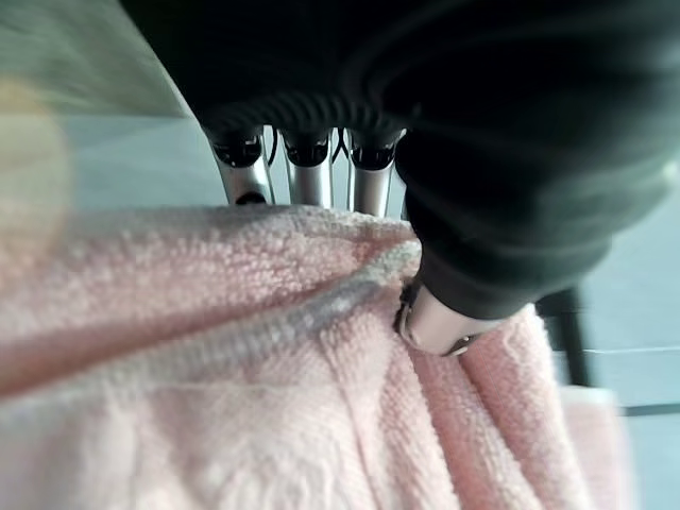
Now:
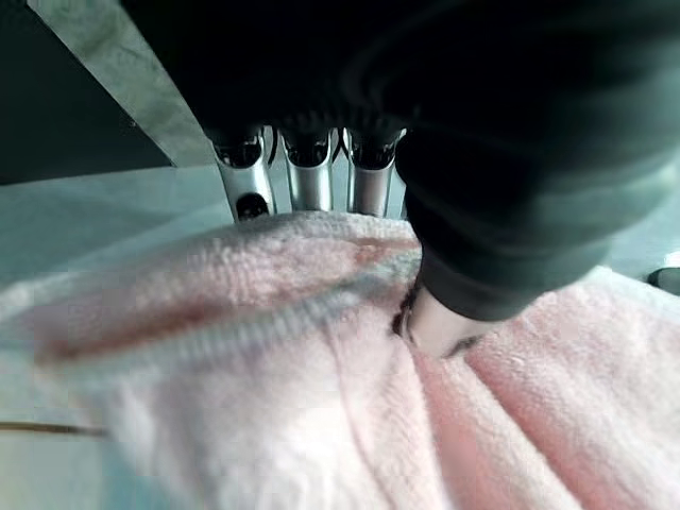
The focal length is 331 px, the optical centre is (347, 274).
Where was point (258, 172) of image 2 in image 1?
on the gripper
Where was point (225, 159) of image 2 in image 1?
on the gripper
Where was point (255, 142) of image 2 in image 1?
on the gripper
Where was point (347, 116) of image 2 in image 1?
on the gripper
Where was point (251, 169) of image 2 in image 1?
on the gripper
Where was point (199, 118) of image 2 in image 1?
on the gripper
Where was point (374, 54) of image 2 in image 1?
on the gripper
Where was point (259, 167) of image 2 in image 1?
on the gripper
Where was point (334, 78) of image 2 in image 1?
on the gripper
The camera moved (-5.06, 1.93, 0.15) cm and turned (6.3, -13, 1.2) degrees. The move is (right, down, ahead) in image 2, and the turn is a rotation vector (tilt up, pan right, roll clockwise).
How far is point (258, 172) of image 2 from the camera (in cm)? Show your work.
Match in image 1: it moves with the camera, so can't triangulate
Depth by eye ≈ 12.1 cm
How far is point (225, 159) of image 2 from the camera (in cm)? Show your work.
Match in image 1: it moves with the camera, so can't triangulate
Depth by eye ≈ 11.9 cm
